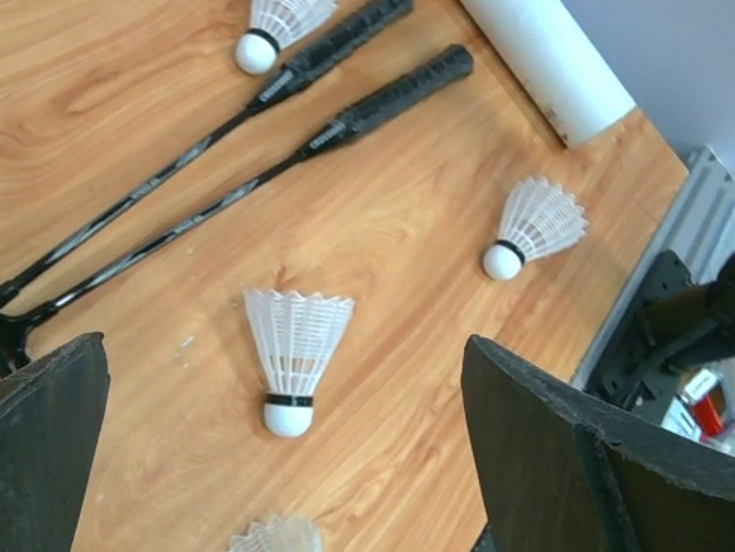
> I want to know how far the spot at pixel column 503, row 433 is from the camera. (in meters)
Depth: 0.125 meters.
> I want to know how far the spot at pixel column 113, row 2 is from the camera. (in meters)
Depth: 0.394 meters.
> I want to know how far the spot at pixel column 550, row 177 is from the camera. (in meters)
Depth: 0.597 meters.
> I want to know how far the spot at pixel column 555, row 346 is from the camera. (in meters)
Depth: 0.522 meters.
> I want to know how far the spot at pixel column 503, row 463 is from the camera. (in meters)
Depth: 0.125 meters.
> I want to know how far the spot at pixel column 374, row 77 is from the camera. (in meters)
Depth: 0.510 meters.
